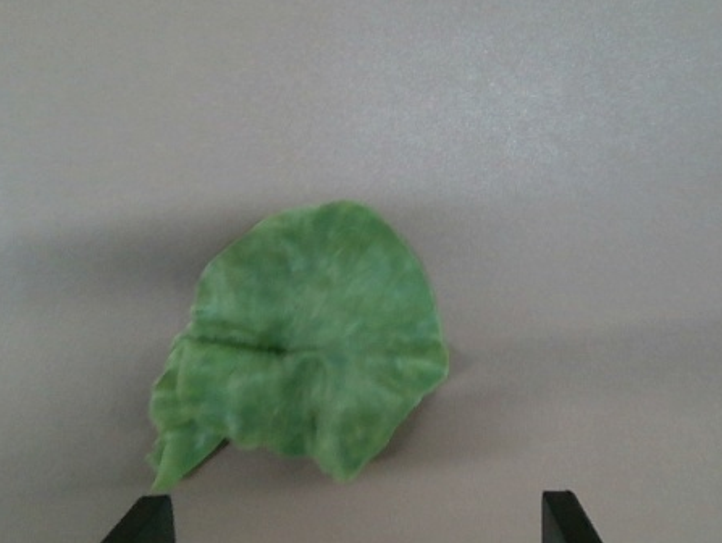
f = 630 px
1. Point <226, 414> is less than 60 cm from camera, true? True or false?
True
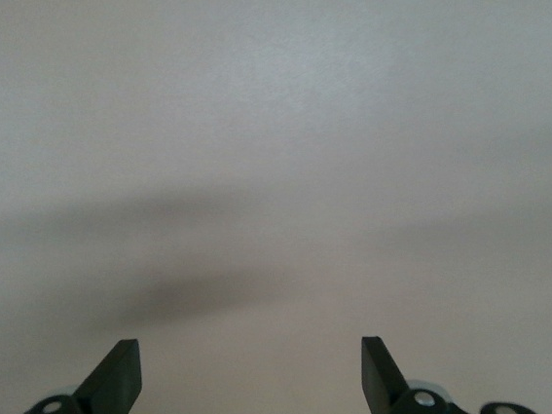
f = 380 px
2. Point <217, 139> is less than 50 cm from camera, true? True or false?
True
